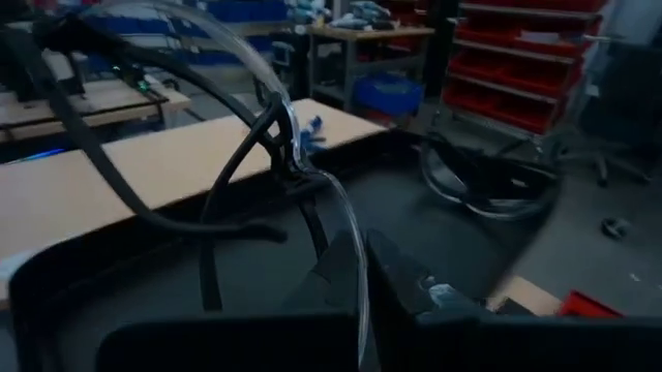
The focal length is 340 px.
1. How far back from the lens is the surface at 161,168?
1.21 m
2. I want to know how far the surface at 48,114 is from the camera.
1.61 m
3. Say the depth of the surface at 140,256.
0.27 m
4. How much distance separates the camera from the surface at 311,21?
3.26 m
